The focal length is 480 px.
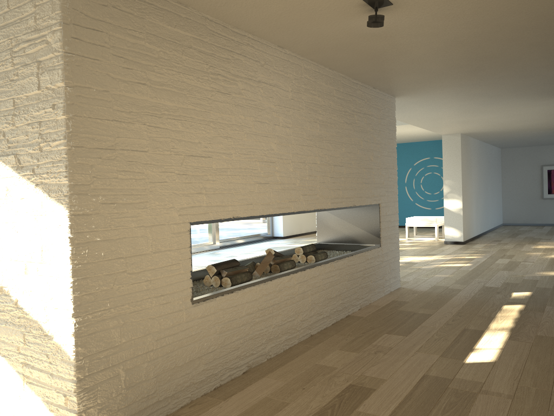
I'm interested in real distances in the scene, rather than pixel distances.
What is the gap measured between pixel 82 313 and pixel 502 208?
12.2 metres

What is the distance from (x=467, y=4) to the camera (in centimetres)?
248

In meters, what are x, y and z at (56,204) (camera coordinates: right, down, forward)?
(-0.86, 0.01, 1.87)

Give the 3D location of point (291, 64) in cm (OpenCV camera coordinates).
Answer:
(10, -92, 321)

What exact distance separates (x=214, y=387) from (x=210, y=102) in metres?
1.49

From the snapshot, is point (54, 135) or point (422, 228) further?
point (422, 228)

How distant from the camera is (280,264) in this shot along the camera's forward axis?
11.6 feet

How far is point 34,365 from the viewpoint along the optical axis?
78.2 inches

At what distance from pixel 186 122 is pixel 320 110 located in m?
1.44

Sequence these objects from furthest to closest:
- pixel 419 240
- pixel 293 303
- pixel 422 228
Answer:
pixel 422 228, pixel 419 240, pixel 293 303

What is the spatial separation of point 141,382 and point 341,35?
7.22 ft

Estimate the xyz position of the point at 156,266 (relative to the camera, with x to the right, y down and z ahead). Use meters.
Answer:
(-0.55, 0.30, 2.19)

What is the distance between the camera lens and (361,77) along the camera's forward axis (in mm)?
3992

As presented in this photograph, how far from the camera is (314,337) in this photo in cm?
334

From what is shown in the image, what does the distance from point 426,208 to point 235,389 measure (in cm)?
1050

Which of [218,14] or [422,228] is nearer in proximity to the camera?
[218,14]

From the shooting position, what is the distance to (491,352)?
2.92m

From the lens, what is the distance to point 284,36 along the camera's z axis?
289cm

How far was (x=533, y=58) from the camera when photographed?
358 cm

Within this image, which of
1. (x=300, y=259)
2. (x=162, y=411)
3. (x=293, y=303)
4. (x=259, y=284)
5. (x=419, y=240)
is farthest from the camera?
(x=419, y=240)

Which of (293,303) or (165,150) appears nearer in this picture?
(165,150)

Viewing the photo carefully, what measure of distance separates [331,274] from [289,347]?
2.41ft

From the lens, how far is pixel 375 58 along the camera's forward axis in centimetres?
345
